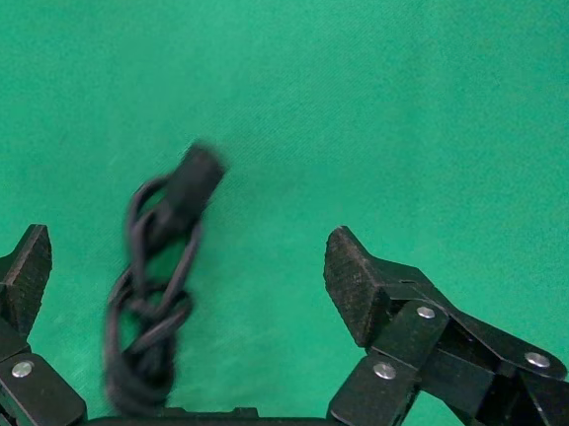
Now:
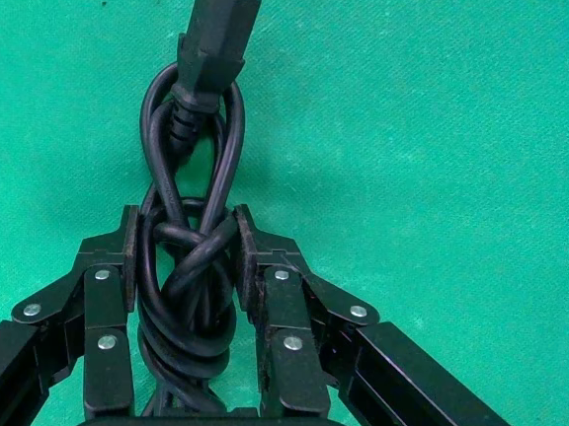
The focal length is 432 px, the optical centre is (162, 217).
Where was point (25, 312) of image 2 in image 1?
on the gripper
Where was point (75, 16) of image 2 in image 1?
[74, 161]
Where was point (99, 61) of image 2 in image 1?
[92, 192]
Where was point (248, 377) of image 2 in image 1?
out of view
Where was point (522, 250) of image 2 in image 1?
hidden
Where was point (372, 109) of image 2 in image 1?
[293, 222]
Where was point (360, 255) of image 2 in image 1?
[292, 329]
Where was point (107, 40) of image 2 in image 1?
[98, 177]
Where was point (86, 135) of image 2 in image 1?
[84, 246]
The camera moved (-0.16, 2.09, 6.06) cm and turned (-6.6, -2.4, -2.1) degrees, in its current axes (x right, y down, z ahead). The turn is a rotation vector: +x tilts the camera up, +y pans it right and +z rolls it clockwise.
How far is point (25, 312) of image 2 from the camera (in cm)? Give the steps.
In image 1: it moves with the camera, so can't triangulate
Depth ≈ 11.0 cm
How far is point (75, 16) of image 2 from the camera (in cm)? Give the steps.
In image 1: (74, 161)
Lens distortion: small
Without the rotation = (74, 161) rotated by (6.6, 2.4, 2.1) degrees = (94, 107)
Parallax in y = 107 - 16 = 91 px
Pixels from centre = 107 - 217 = -110 px
Depth = (focal length · move down - pixels from centre · move ahead) / parallax = (432 · 2.09 - (-110) · 6.06) / 91 = (902.88 - (-666.6)) / 91 = 1569.48 / 91 = 17.2 cm
